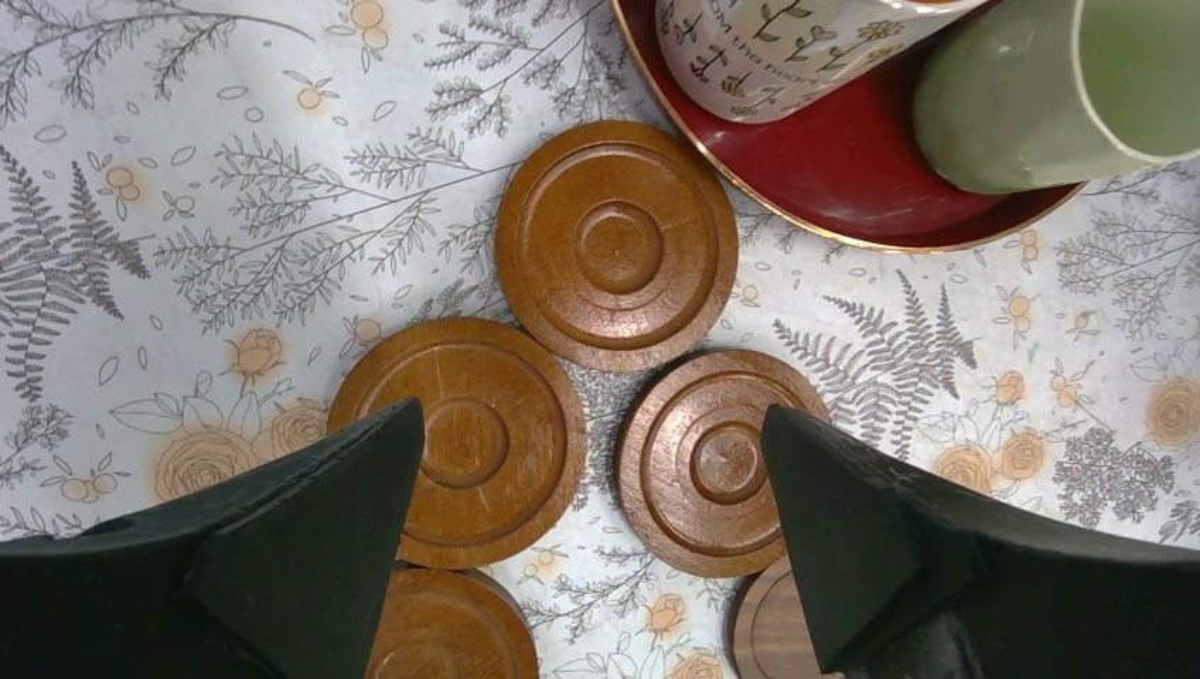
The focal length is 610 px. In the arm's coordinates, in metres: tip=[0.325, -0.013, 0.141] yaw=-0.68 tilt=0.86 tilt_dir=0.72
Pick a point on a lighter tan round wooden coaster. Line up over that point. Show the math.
Lighter tan round wooden coaster: pixel (452, 635)
Going straight down, the gripper lands at: (545, 382)
Error right in the picture ≈ -0.040 m
Error up in the picture ≈ -0.112 m
Picture right, in the arm's axes = (cos(yaw), sin(yaw)) = (cos(-0.68), sin(-0.68)) = (0.778, -0.629)
Picture up, in the arm's axes = (-sin(yaw), cos(yaw)) = (0.629, 0.778)
Move = error right · picture right + error up · picture up = -0.040 · (0.778, -0.629) + (-0.112) · (0.629, 0.778) = (-0.102, -0.062) m
Goal = tip + move = (0.325, -0.013) + (-0.102, -0.062) = (0.223, -0.075) m
Length of the move = √((-0.102)² + (-0.062)²) = 0.119 m
Already lined up (within 0.02 m)? 0.119 ≥ 0.02, so no
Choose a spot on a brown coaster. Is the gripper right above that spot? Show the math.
Brown coaster: pixel (614, 225)
Going straight down, the gripper lands at: (545, 382)
Error right in the picture ≈ 0.031 m
Error up in the picture ≈ 0.069 m
Picture right, in the arm's axes = (cos(yaw), sin(yaw)) = (cos(-0.68), sin(-0.68)) = (0.778, -0.629)
Picture up, in the arm's axes = (-sin(yaw), cos(yaw)) = (0.629, 0.778)
Move = error right · picture right + error up · picture up = 0.031 · (0.778, -0.629) + 0.069 · (0.629, 0.778) = (0.068, 0.034) m
Goal = tip + move = (0.325, -0.013) + (0.068, 0.034) = (0.393, 0.021) m
Length of the move = √(0.068² + 0.034²) = 0.076 m
Lined up (within 0.02 m)? 0.076 ≥ 0.02, so no
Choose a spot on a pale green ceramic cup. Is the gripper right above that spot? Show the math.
Pale green ceramic cup: pixel (1056, 102)
Going straight down, the gripper lands at: (545, 382)
Error right in the picture ≈ 0.183 m
Error up in the picture ≈ 0.108 m
Picture right, in the arm's axes = (cos(yaw), sin(yaw)) = (cos(-0.68), sin(-0.68)) = (0.778, -0.629)
Picture up, in the arm's axes = (-sin(yaw), cos(yaw)) = (0.629, 0.778)
Move = error right · picture right + error up · picture up = 0.183 · (0.778, -0.629) + 0.108 · (0.629, 0.778) = (0.210, -0.031) m
Goal = tip + move = (0.325, -0.013) + (0.210, -0.031) = (0.535, -0.044) m
Length of the move = √(0.210² + (-0.031)²) = 0.212 m
Lined up (within 0.02 m)? 0.212 ≥ 0.02, so no
